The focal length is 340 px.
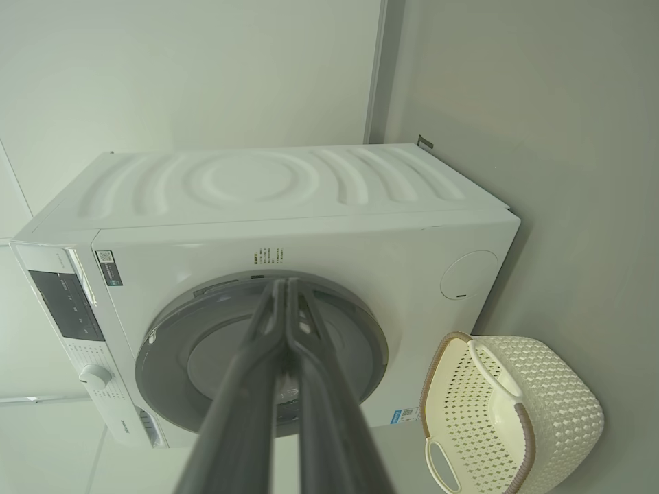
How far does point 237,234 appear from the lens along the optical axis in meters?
0.477

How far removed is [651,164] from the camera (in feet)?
1.401

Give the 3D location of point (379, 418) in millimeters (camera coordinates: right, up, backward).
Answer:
(122, -425, -855)

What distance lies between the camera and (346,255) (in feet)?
1.756

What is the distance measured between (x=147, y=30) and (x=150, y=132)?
0.887 ft

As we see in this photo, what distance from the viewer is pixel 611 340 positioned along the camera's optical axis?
482 mm

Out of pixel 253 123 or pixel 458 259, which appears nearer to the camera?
pixel 458 259

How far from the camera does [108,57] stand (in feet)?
2.729

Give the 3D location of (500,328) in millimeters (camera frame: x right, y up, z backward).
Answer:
(326, -159, -693)

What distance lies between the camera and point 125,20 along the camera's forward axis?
80.2 cm

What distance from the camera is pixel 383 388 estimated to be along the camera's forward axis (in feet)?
2.549

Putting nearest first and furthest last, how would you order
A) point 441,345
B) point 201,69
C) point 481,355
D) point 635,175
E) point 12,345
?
point 635,175, point 481,355, point 441,345, point 201,69, point 12,345

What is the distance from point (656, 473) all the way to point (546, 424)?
139 millimetres

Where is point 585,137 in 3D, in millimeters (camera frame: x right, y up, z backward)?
(357, 154, -507)

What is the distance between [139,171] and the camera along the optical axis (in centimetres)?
59.4

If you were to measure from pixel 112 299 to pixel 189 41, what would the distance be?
0.734 m

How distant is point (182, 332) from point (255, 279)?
15.3 centimetres

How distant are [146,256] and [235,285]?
13.8 centimetres

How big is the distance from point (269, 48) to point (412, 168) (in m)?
0.556

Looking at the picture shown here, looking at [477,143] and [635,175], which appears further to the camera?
[477,143]

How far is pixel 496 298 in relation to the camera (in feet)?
2.281

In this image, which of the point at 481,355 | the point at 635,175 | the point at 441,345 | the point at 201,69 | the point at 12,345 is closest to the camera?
the point at 635,175
